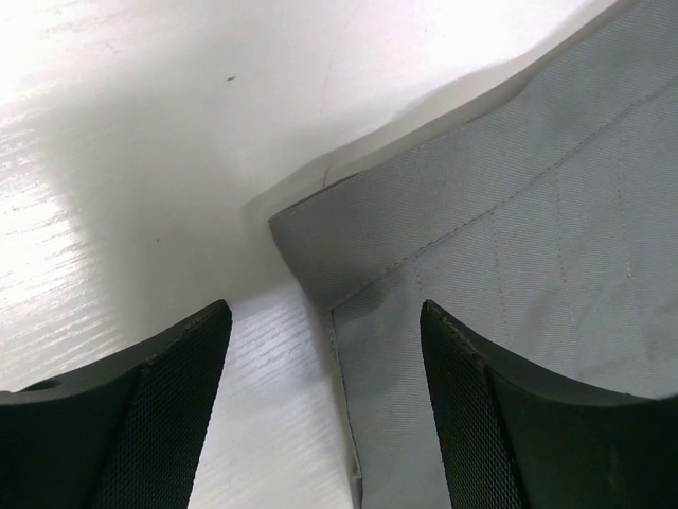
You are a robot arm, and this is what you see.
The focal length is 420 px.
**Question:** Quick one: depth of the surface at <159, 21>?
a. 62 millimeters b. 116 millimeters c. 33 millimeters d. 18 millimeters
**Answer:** b

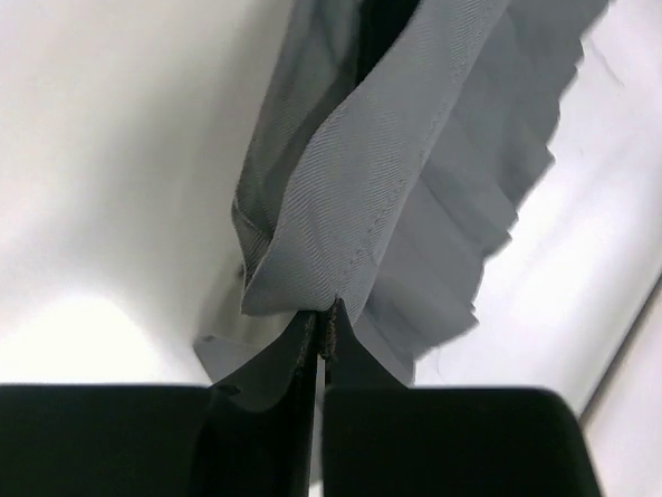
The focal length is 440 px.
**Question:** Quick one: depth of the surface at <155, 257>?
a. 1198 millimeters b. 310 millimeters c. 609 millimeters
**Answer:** b

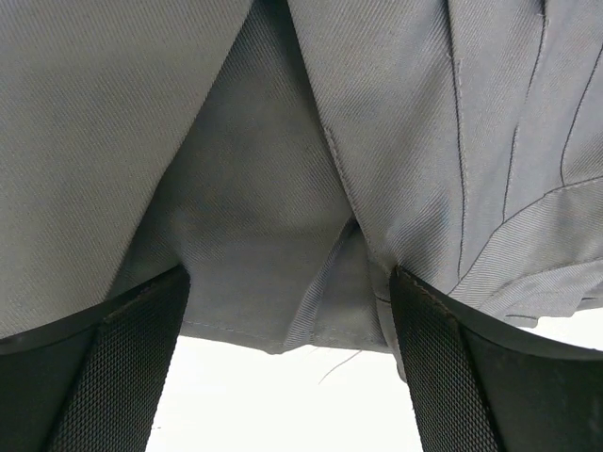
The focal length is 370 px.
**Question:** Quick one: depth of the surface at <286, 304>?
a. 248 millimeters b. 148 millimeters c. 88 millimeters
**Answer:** b

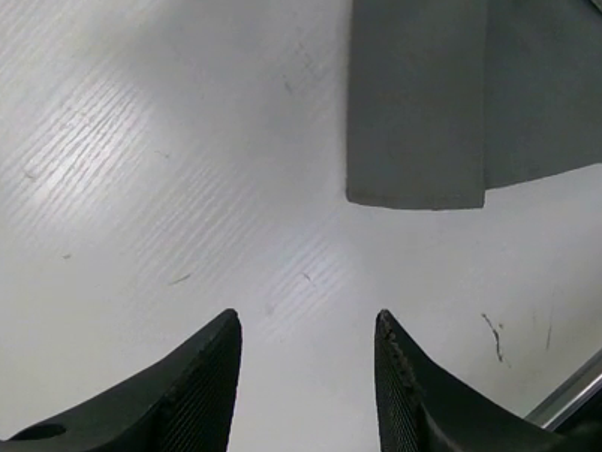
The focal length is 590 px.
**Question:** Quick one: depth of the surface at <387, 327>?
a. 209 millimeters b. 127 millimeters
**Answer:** b

